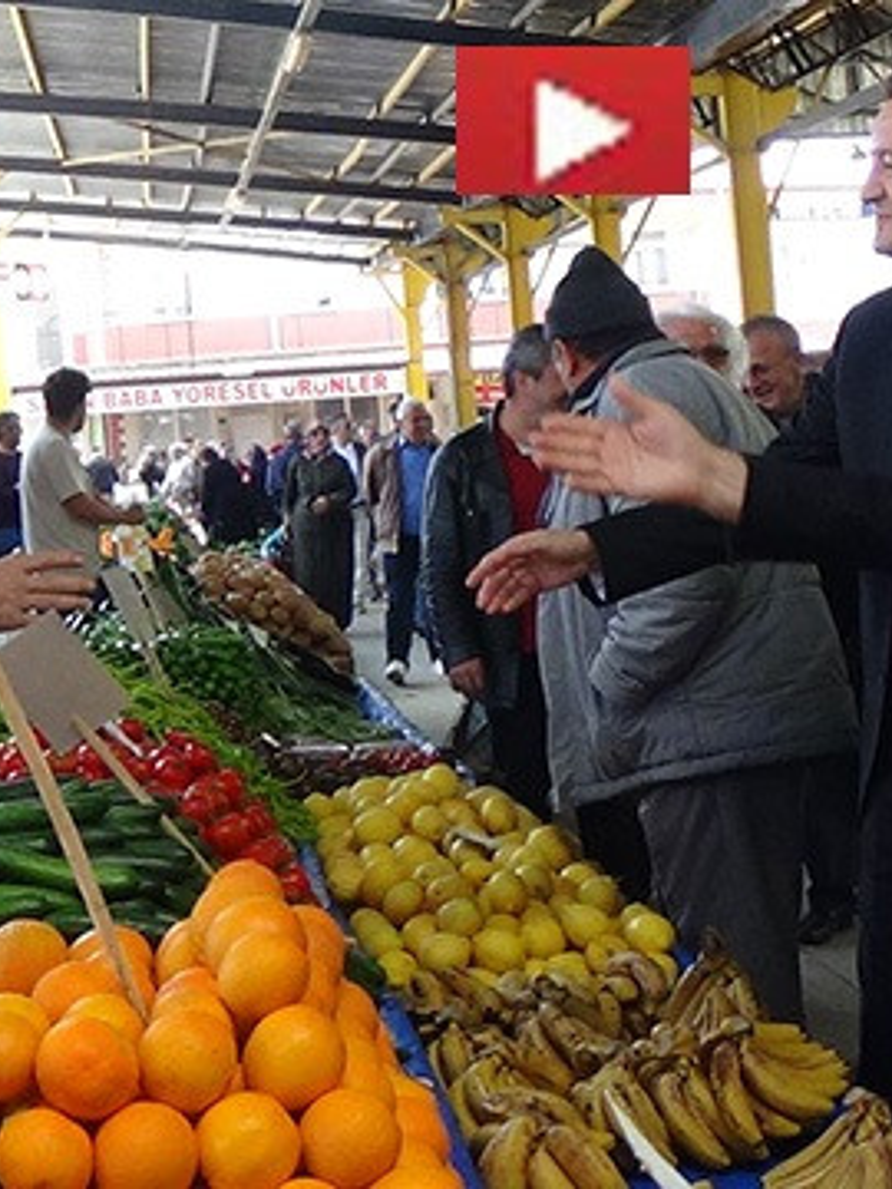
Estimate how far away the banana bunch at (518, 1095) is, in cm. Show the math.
Opposite edges: (461, 1127), (613, 1135)
True size: about 20.5 cm
Size in the image = sqrt((613 - 461)^2 + (1135 - 1127)^2) = 152 px
Focal length: about 1680 px
Distance from the camera = focal length * true size / size in the image = 1680 * 20.5 / 152 = 226.6 cm
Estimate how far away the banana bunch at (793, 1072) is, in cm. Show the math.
Opposite edges: (739, 1041), (838, 1103)
True size: about 17.3 cm
Size in the image = sqrt((838 - 739)^2 + (1103 - 1041)^2) = 117 px
Distance from the camera = focal length * true size / size in the image = 1680 * 17.3 / 117 = 248.4 cm
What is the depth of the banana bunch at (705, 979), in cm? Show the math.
Opposite edges: (658, 1014), (765, 1014)
True size: about 17.4 cm
Size in the image = 765 - 658 = 107 px
Distance from the camera = focal length * true size / size in the image = 1680 * 17.4 / 107 = 273.2 cm
